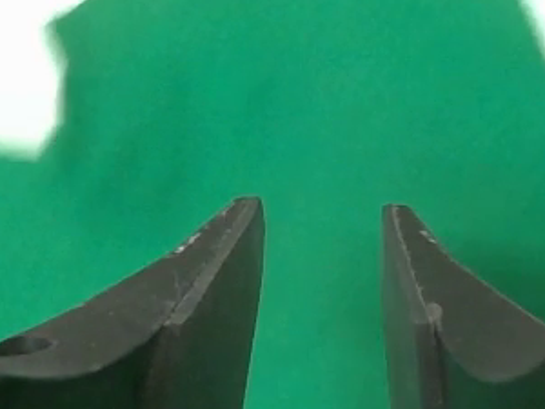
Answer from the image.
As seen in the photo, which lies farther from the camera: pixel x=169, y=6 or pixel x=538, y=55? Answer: Pixel x=169, y=6 sits farther back.
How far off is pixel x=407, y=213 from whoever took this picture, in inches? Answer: 5.4 in, roughly.
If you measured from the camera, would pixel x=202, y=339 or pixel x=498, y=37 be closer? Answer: Pixel x=202, y=339.
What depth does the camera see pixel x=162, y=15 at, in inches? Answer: About 9.5 in.
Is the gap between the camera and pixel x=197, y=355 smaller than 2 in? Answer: no
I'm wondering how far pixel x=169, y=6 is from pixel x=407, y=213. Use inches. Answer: Just about 5.4 in.
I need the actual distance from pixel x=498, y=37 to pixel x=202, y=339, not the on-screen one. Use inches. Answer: Best guess: 5.6 in.
